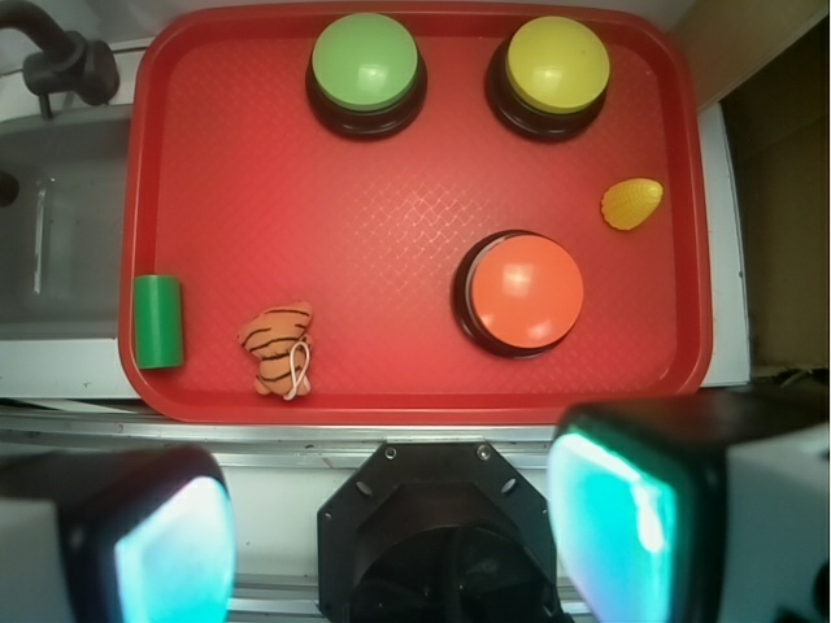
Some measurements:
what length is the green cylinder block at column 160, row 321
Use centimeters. I'd guess 6.0 cm.
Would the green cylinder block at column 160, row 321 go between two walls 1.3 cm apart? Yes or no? No.
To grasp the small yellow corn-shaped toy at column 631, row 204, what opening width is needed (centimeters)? The small yellow corn-shaped toy at column 631, row 204: about 4.0 cm.
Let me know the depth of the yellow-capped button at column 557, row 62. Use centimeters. 27.0 cm.
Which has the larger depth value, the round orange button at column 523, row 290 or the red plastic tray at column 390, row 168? The more distant is the red plastic tray.
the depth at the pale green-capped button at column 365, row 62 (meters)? Approximately 0.274 m.
